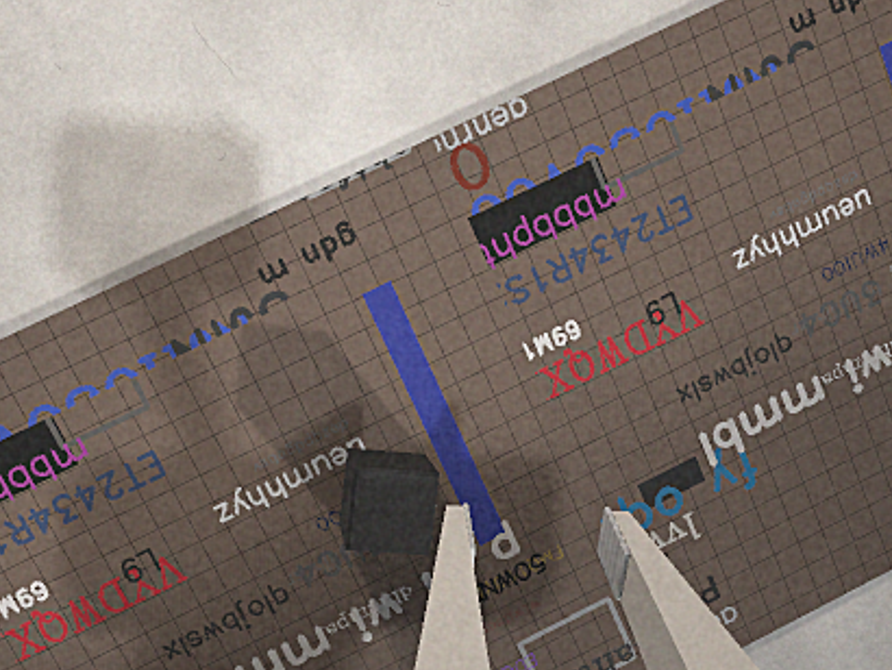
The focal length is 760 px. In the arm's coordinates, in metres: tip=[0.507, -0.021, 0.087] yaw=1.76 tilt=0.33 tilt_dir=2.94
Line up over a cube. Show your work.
Cube: pixel (388, 501)
Where the gripper would land: (428, 420)
Gap right in the image: about -0.017 m
Gap up in the image: about -0.020 m
Image right, in the arm's axes = (cos(yaw), sin(yaw)) = (cos(1.76), sin(1.76)) = (-0.188, 0.982)
Image up, in the arm's axes = (-sin(yaw), cos(yaw)) = (-0.982, -0.188)
Move = gap right * image right + gap up * image up = -0.017 * (-0.188, 0.982) + (-0.020) * (-0.982, -0.188) = (0.023, -0.013) m
Target = tip + move = (0.507, -0.021) + (0.023, -0.013) = (0.530, -0.034) m
Distance to move = sqrt(0.023^2 + (-0.013)^2) = 0.026 m
Lined up before the move (within 0.02 m)? 0.026 >= 0.02, so no
